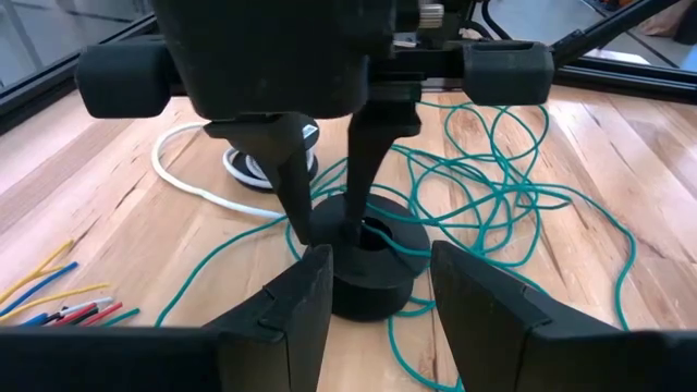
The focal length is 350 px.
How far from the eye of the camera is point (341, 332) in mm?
187

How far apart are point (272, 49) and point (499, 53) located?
0.275 feet

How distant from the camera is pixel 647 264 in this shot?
0.806 ft

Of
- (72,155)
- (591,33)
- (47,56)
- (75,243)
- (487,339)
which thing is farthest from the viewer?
(47,56)

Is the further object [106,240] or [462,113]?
[462,113]

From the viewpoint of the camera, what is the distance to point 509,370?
0.064 metres

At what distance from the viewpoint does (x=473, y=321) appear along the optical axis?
77mm

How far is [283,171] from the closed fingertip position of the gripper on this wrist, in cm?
7.3

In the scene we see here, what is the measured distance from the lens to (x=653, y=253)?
254 mm

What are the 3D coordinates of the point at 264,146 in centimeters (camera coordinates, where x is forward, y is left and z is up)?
(14.8, 3.7, 2.2)

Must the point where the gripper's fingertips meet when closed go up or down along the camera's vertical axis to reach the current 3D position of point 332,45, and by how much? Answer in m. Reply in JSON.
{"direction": "up", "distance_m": 0.052}

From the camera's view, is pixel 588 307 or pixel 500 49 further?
pixel 588 307

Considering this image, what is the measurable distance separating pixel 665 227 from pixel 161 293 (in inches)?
14.33

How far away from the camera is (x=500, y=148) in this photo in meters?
0.335

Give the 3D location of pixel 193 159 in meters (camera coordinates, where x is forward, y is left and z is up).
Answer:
(0.277, 0.125, 0.031)

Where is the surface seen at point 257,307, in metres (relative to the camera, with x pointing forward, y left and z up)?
(0.066, 0.017, -0.020)

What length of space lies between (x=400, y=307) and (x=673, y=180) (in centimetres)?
31.4

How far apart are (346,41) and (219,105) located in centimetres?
3.2

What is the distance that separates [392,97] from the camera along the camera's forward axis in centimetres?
14.0

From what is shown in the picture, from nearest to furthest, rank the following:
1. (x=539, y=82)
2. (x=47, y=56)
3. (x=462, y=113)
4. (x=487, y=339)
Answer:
(x=487, y=339)
(x=539, y=82)
(x=462, y=113)
(x=47, y=56)

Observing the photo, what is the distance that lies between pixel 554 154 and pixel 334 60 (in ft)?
1.082

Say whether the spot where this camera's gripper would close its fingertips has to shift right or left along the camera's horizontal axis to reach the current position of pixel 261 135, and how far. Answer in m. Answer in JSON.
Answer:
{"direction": "left", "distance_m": 0.046}

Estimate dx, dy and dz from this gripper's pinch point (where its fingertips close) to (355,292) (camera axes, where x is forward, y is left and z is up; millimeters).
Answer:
(69, 8, -28)

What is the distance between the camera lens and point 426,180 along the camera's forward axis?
28.9 cm

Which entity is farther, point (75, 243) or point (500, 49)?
point (75, 243)

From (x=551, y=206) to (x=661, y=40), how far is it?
14.142ft

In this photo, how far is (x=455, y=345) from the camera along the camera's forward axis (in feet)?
0.287
